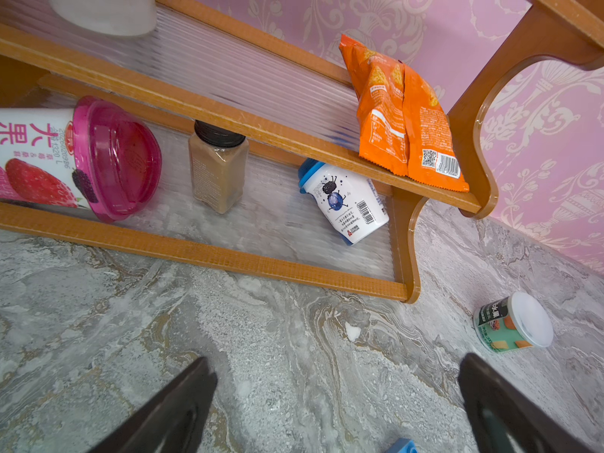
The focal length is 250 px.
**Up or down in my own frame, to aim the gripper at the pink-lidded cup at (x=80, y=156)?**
up

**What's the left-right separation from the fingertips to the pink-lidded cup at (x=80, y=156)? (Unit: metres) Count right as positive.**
-0.196

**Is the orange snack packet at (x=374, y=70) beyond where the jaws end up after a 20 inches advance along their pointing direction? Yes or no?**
no

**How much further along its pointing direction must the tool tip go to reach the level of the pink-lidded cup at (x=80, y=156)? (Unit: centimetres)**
13.1

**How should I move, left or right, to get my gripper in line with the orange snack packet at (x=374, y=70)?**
right

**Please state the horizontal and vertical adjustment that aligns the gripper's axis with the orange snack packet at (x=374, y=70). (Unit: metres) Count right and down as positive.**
[0.032, -0.099]

